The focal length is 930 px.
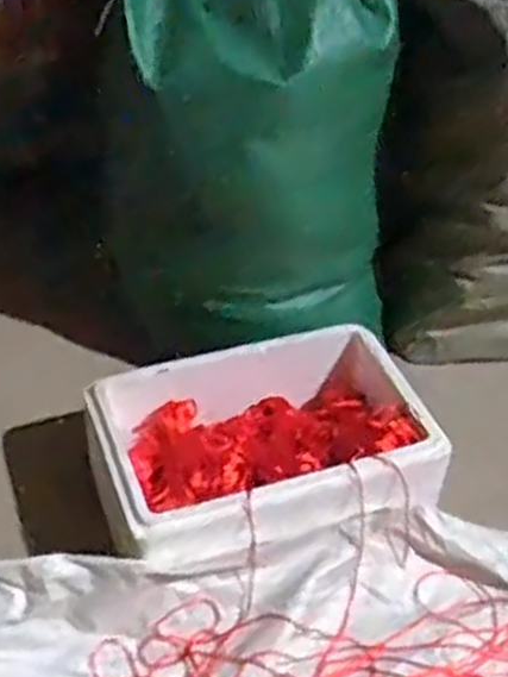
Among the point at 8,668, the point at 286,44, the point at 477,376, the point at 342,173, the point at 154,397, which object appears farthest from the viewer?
the point at 477,376

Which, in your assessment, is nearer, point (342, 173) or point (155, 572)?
point (155, 572)

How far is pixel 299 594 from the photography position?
956mm

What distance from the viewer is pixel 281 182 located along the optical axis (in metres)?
1.122

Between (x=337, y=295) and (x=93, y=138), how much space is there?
0.416 m

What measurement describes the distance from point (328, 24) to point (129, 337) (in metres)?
0.585

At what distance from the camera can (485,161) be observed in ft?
3.466

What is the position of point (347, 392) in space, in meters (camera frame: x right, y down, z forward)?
(0.109, 0.061, 1.081)

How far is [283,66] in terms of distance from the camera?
971mm

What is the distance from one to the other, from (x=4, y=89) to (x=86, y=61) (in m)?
0.142

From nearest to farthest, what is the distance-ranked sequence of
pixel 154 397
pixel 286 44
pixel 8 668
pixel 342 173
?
pixel 8 668, pixel 286 44, pixel 342 173, pixel 154 397

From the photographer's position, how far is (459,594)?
3.253ft

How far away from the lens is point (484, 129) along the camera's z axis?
1.023 metres

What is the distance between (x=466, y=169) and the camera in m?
1.088

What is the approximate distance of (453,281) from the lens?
122.3cm

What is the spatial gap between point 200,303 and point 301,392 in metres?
0.242

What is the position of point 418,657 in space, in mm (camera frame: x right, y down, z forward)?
(165, 319, 945)

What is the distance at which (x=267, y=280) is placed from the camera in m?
1.216

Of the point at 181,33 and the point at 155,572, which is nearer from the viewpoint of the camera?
the point at 155,572

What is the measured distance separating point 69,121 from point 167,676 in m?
0.757

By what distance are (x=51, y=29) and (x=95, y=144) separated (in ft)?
0.536

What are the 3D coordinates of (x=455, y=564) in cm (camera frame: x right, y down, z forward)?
(21.4, 24.0, 100.1)

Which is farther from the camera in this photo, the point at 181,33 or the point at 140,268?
the point at 140,268
